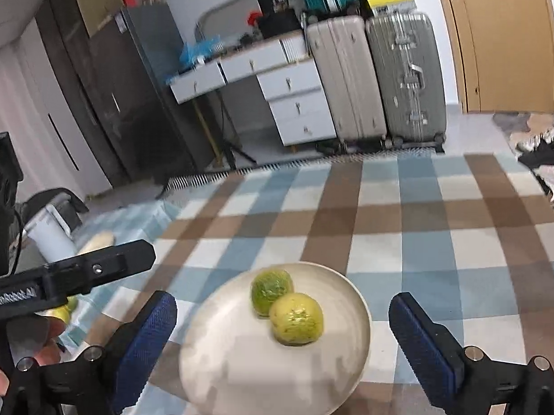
width of the yellow-green fruit at pixel (296, 314)	50 millimetres
direct distance the yellow-green fruit at pixel (296, 314)–the plate at pixel (253, 384)	90 millimetres
sensor-to-yellow-green fruit at pixel (296, 314) distance	247 millimetres
distance from camera to the plate at pixel (253, 384)	244 millimetres
